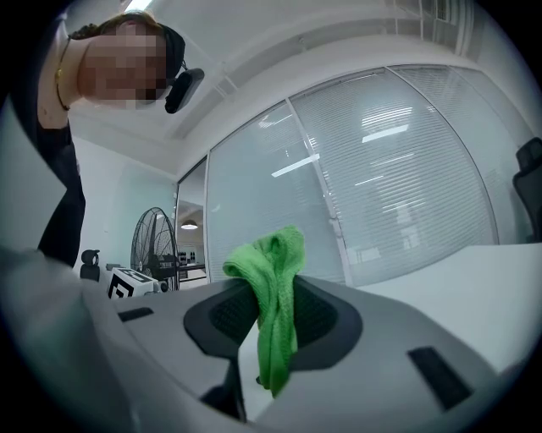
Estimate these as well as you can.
> Can you see the green cloth?
yep
> What's the distance from my viewpoint to the spot at pixel <228, 177> in millimetres?
1096
> Pick the farther one: the spot at pixel <246, 123> or the spot at pixel <306, 171>.
spot at pixel <246, 123>
